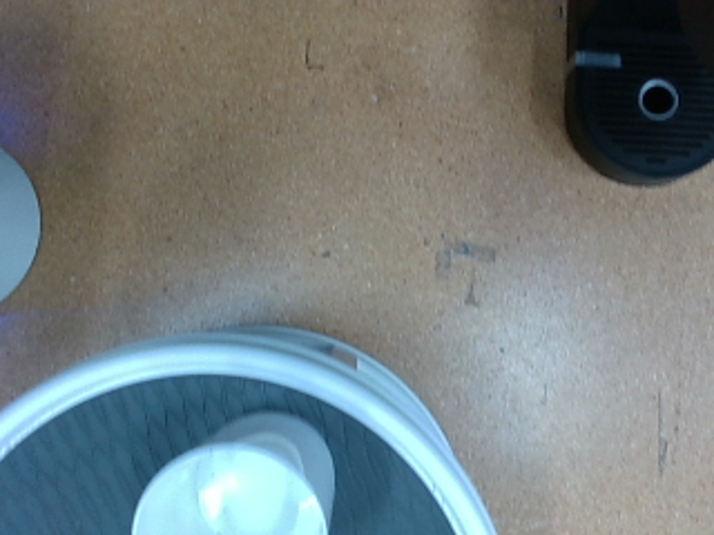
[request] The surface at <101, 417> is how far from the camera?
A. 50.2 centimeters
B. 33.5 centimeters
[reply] B
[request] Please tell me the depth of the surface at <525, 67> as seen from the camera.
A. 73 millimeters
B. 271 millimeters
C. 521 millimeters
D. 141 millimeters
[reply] C
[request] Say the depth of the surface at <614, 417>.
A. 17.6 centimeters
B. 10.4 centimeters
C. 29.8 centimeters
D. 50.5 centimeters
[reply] D
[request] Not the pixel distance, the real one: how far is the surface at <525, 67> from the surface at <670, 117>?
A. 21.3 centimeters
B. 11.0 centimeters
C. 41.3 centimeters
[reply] B
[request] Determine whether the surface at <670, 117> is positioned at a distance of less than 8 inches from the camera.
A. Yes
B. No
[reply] B
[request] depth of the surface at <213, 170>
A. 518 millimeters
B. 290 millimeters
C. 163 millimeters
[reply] A
